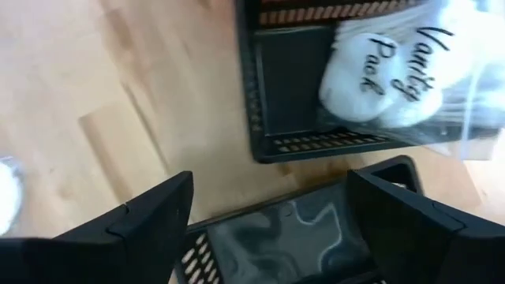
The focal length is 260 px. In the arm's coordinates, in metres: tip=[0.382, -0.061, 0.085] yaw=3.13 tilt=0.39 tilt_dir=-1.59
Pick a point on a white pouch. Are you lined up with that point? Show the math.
White pouch: at (406, 67)
Where the gripper would land: (264, 168)
Error right in the picture ~ 0.079 m
Error up in the picture ~ 0.063 m
Picture right, in the arm's axes = (cos(yaw), sin(yaw)) = (cos(3.13), sin(3.13)) = (-1.000, 0.012)
Picture up, in the arm's axes = (-sin(yaw), cos(yaw)) = (-0.012, -1.000)
Move = error right * picture right + error up * picture up = 0.079 * (-1.000, 0.012) + 0.063 * (-0.012, -1.000) = (-0.080, -0.062) m
Target = tip + move = (0.382, -0.061) + (-0.080, -0.062) = (0.302, -0.123) m
Distance to move = sqrt((-0.080)**2 + (-0.062)**2) = 0.101 m
Lined up (within 0.02 m)? 0.101 >= 0.02, so no
